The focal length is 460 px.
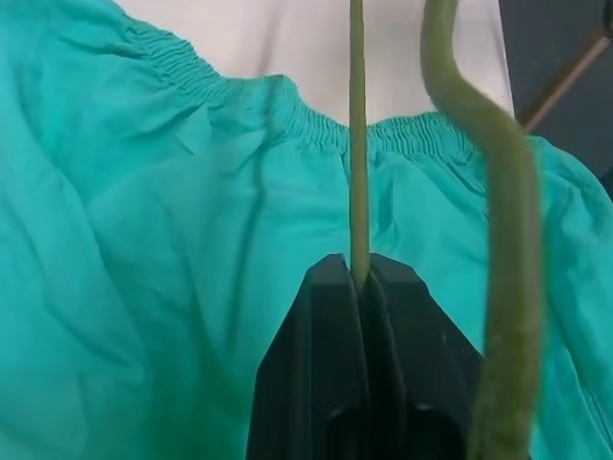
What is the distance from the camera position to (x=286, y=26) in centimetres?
31.5

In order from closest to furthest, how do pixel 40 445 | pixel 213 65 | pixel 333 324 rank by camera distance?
pixel 333 324, pixel 40 445, pixel 213 65

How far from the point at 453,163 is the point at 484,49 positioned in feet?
0.569

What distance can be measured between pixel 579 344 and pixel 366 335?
16.1 centimetres

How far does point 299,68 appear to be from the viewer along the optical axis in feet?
0.970

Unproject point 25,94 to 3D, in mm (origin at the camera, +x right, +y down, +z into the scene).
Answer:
(-122, -58, 199)

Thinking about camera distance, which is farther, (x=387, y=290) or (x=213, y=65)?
(x=213, y=65)

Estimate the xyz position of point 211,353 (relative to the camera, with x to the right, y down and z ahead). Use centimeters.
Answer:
(-3.4, 4.4, 16.5)

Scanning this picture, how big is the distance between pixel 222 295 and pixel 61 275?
5.7 centimetres

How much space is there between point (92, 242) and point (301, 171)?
0.096 metres

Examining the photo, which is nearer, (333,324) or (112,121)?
(333,324)

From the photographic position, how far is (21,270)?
0.533ft

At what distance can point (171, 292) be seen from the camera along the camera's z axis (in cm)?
17.0

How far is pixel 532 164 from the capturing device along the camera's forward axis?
0.285 ft

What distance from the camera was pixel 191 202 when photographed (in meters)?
0.182

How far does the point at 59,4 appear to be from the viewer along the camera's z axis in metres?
0.216

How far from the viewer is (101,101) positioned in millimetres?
214

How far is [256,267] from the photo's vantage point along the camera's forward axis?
182 millimetres

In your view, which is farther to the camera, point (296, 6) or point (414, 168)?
point (296, 6)

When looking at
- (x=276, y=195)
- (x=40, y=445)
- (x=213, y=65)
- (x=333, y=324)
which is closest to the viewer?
(x=333, y=324)

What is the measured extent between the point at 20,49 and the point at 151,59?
58 millimetres

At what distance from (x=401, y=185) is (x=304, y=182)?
0.047 m

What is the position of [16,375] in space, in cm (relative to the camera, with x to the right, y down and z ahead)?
(-9.2, 4.7, 14.7)
